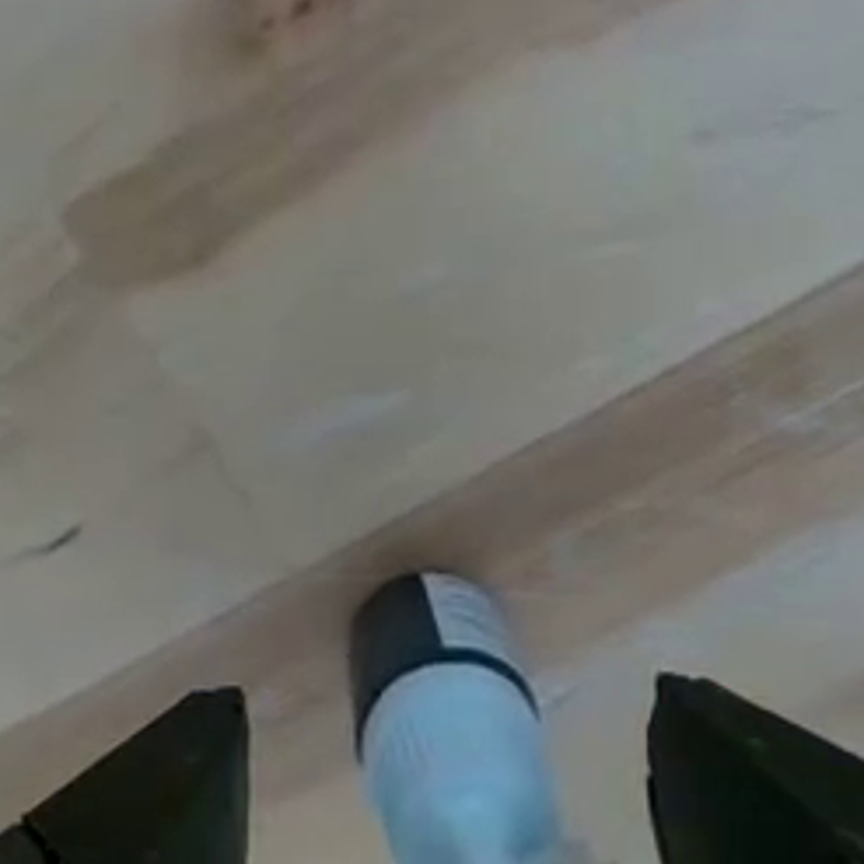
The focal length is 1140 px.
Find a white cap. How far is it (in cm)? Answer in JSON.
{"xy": [452, 743], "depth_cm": 10.3}
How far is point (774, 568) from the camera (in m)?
0.137
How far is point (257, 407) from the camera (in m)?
0.129
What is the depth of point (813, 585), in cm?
13.8
